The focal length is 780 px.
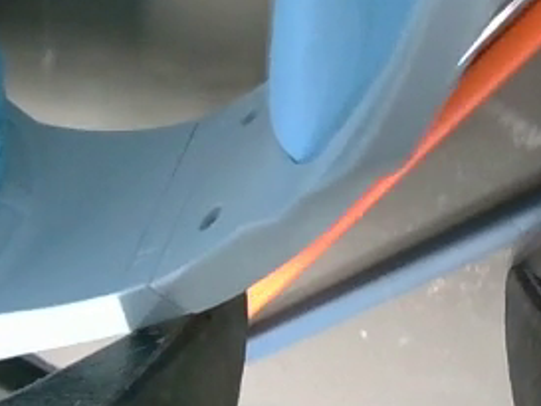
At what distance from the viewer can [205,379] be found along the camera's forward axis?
0.381 ft

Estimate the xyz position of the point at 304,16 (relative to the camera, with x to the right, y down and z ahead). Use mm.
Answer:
(4, -21, 89)

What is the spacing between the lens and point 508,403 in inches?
6.90

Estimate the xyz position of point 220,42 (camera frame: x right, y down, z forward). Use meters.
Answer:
(-0.008, -0.027, 0.131)

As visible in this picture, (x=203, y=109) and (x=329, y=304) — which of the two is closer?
(x=203, y=109)

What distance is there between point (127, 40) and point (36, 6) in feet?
0.058

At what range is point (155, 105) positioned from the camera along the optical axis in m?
0.149

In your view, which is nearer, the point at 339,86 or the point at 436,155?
the point at 339,86

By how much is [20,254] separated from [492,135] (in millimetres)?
75

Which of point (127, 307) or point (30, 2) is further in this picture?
point (30, 2)

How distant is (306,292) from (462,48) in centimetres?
10.3

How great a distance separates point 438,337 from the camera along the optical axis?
0.548ft

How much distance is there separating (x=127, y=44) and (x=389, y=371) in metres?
0.097

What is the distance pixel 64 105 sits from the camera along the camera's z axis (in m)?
0.161

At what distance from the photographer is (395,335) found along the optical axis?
17.4cm

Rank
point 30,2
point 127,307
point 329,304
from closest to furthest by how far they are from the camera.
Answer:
point 127,307 < point 30,2 < point 329,304

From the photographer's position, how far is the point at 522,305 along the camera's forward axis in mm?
128

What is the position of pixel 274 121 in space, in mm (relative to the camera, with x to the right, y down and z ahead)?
(1, -11, 102)

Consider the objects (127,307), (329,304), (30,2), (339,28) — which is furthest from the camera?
(329,304)

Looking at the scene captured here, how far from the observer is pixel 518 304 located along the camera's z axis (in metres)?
0.131

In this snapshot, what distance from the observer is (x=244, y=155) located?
111 millimetres

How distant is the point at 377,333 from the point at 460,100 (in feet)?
0.250
